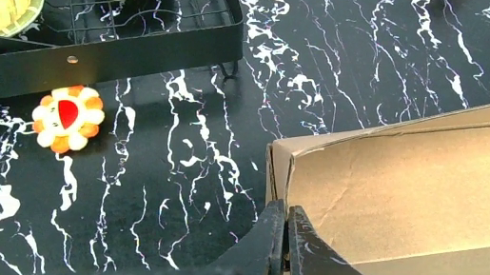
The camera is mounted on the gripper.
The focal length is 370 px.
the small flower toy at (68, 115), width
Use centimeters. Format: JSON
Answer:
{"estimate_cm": 6.3}
